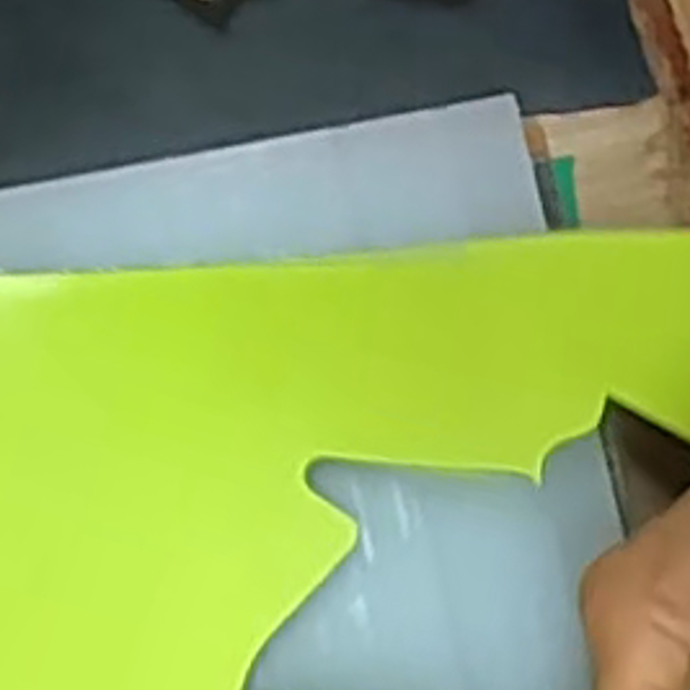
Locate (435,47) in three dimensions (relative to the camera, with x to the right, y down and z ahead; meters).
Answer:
(0.031, -0.102, 0.508)

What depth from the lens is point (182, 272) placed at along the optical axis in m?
0.443

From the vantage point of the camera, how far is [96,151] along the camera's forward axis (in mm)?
514

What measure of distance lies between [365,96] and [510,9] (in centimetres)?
6.0

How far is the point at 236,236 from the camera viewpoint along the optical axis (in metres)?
0.455

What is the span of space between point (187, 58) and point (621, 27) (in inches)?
5.96

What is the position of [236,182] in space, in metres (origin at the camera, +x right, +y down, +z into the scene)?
(-0.033, -0.049, 0.455)

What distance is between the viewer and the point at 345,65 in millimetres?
510

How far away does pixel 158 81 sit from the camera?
51.5 cm

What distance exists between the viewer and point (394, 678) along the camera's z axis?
0.420 meters

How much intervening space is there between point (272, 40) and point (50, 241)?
115 mm

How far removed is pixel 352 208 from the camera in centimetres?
45.6

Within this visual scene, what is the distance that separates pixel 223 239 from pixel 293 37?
9.6 centimetres

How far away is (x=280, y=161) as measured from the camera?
0.455 metres

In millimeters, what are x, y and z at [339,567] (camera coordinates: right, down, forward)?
(-1, 61, 422)

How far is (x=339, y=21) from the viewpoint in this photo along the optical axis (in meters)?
0.513

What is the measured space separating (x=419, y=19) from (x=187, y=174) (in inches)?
4.34
